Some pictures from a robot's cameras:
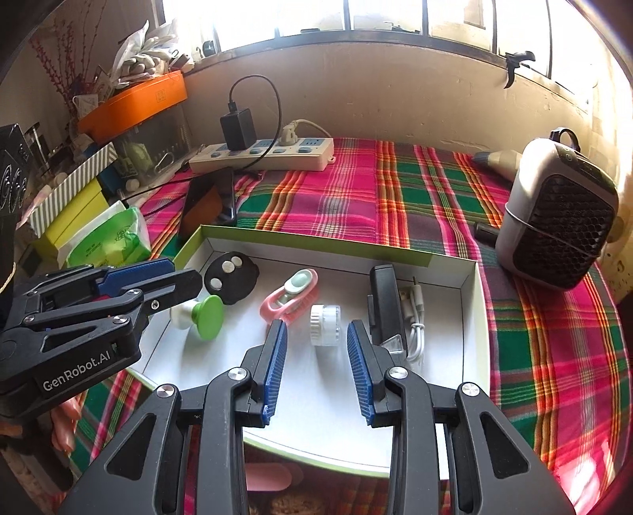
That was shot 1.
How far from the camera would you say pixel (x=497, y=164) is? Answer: Around 28.2 cm
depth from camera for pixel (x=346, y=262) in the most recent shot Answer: Around 19.2 cm
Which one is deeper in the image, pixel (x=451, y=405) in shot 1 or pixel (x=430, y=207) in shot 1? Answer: Pixel (x=430, y=207) in shot 1
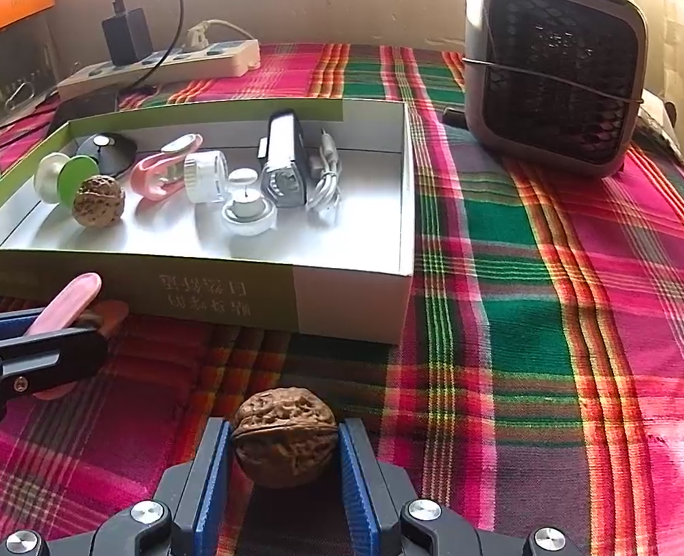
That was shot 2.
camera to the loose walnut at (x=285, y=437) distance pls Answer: Around 10.3 cm
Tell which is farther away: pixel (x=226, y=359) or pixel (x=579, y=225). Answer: Pixel (x=579, y=225)
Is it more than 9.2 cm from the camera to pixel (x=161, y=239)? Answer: Yes
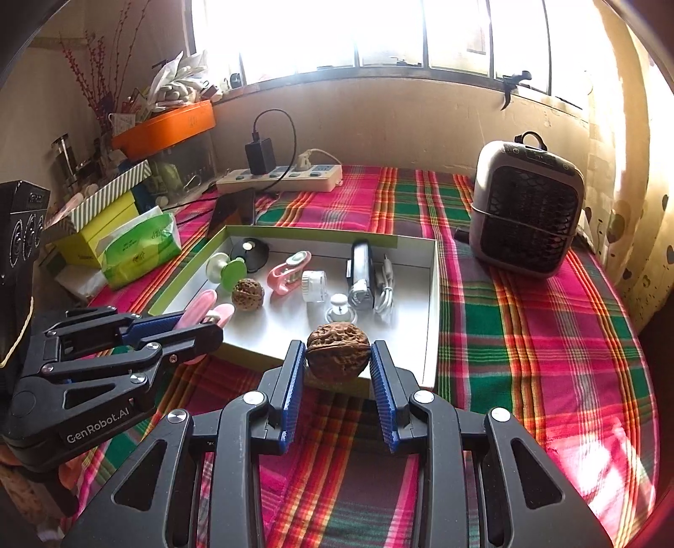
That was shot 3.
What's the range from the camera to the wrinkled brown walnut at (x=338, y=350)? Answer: Around 10.9 cm
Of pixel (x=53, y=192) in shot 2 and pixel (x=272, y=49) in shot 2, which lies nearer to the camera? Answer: Pixel (x=53, y=192) in shot 2
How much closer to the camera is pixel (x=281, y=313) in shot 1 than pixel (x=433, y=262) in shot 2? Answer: 2.6 cm
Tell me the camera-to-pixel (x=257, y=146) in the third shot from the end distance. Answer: Around 36.3 cm
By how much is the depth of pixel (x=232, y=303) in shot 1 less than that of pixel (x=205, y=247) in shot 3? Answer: 7.8 cm
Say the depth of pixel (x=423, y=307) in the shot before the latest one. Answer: Around 16.7 cm
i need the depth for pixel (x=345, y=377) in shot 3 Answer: Around 11.1 cm
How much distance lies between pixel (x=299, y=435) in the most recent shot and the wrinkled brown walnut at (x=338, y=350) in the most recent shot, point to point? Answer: Around 8.6 cm
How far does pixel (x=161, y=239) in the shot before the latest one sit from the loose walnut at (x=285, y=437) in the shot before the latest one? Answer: Around 13.5 cm
